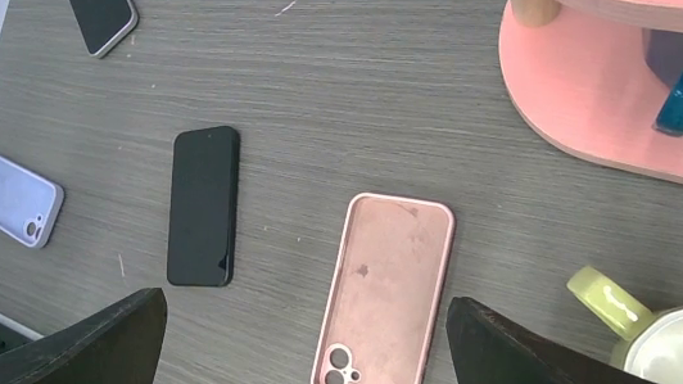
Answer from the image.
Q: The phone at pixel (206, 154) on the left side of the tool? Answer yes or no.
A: yes
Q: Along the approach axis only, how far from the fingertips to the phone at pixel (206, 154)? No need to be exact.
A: Something like 28 cm.
